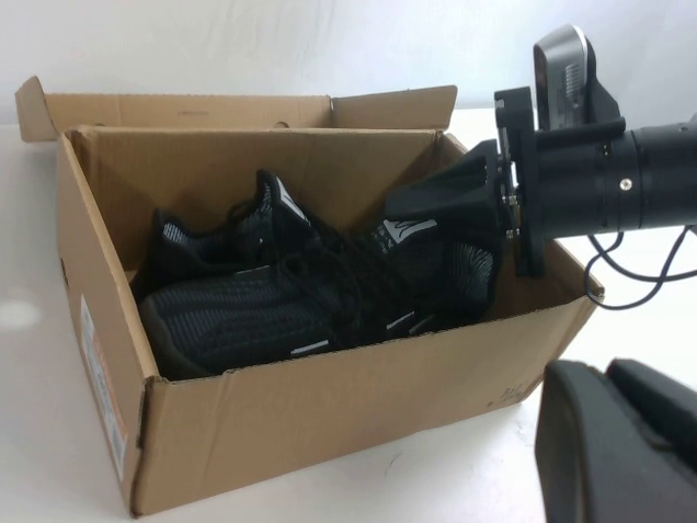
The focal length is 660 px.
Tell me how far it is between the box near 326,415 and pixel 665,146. about 9.3 inches
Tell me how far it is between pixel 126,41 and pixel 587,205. about 18.4 inches
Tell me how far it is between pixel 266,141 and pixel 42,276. about 7.7 inches
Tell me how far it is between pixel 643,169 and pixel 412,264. about 6.1 inches
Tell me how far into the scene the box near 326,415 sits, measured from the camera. about 15.3 inches
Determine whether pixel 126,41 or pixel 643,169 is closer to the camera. pixel 643,169
